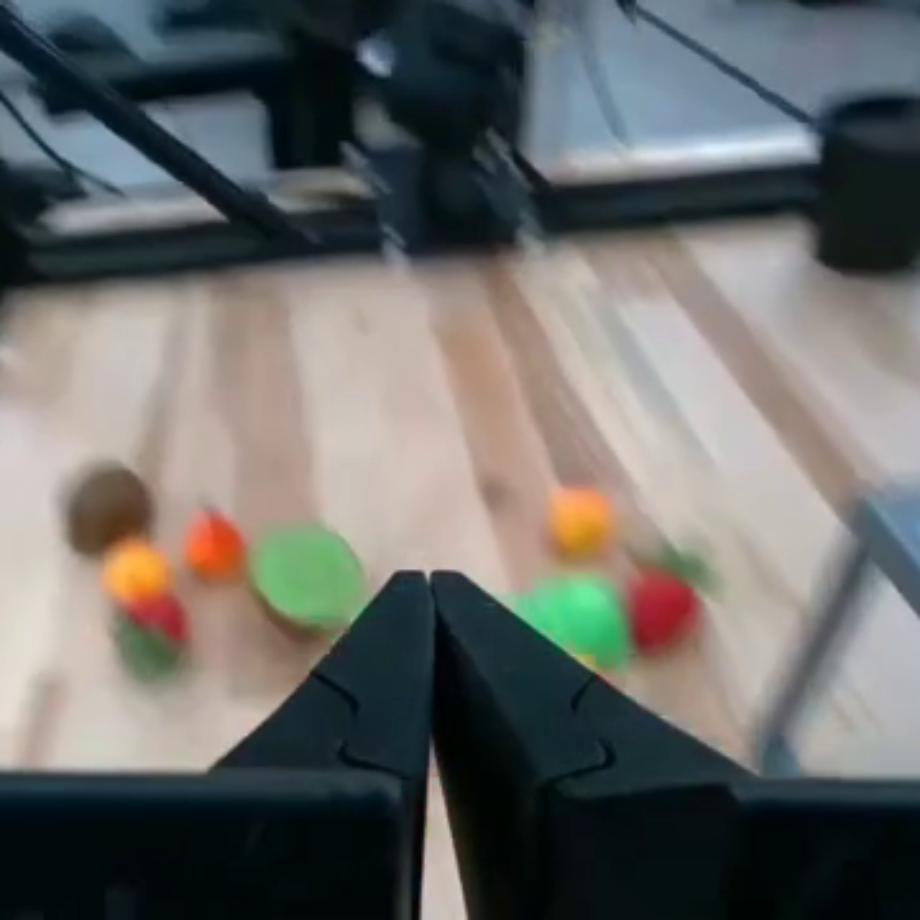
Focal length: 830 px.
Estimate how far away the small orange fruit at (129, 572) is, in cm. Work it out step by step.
Actual size ~ 3.2 cm
Edge pixels: (103, 572), (169, 572)
Apparent size = 169 - 103 = 66 px
Depth = focal length * actual size / apparent size = 830 * 3.2 / 66 = 40.2 cm
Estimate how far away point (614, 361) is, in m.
0.538
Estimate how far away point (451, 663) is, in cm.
8.4
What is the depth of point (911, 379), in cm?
50.5
